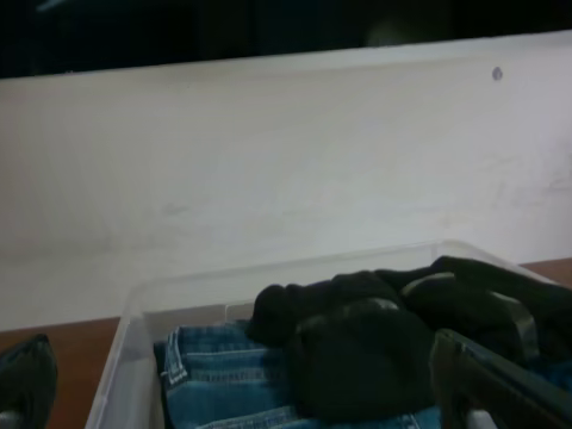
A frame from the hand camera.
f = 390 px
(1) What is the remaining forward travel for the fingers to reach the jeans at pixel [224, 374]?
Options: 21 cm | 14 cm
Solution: 14 cm
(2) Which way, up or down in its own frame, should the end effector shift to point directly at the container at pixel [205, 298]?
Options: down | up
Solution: down
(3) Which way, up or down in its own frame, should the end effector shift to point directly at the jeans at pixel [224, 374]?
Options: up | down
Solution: down
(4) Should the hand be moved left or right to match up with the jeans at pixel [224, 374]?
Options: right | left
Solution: left
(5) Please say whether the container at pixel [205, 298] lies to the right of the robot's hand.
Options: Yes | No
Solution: No
